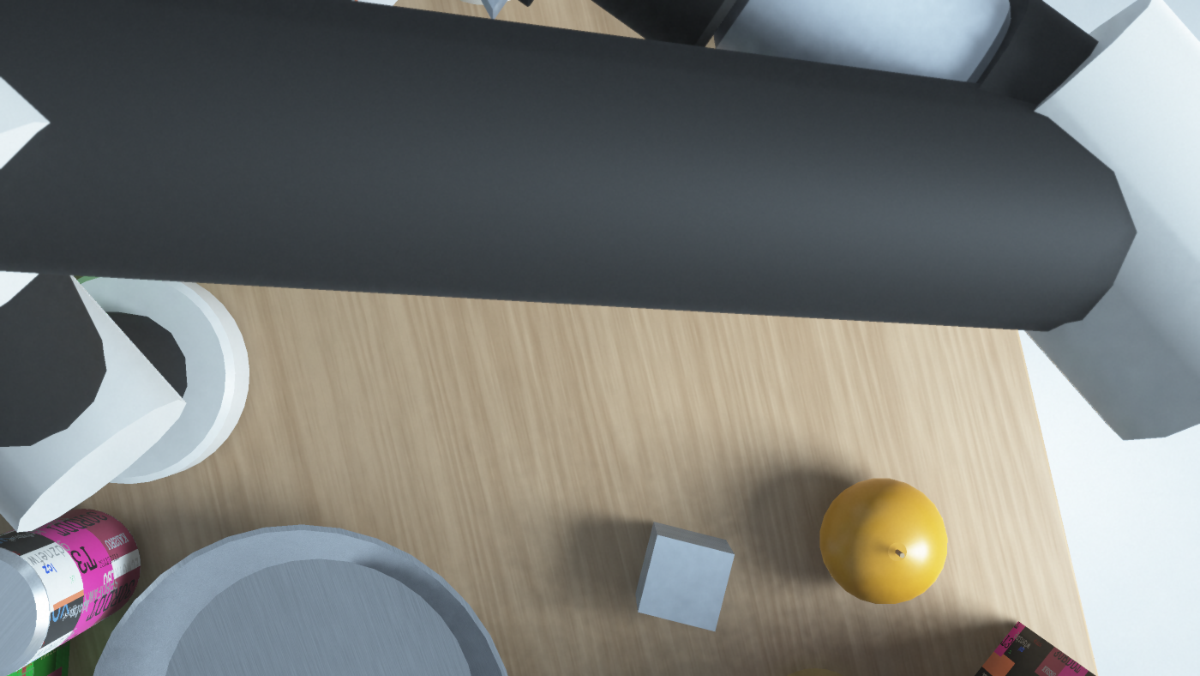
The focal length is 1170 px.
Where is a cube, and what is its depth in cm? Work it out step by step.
Pixel: (684, 576)
Edge pixels: (673, 621), (695, 532)
Size in the image = sqrt((695 - 673)^2 + (621 - 532)^2) = 92 px
Physical size: about 5.1 cm
Depth = focal length * physical size / size in the image = 1170 * 5.1 / 92 = 64.9 cm
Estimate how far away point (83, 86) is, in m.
0.240
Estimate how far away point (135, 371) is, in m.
0.536
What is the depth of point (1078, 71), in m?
0.321
